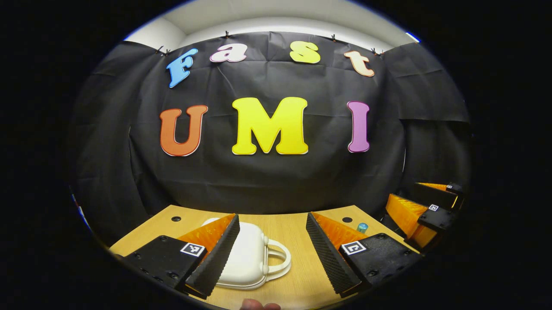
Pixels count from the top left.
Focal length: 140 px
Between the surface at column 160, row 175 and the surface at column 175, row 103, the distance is 0.448m.
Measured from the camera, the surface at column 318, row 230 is 0.096m away.
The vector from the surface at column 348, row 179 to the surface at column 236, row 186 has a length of 0.581m.
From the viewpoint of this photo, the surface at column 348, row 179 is 0.657m away.
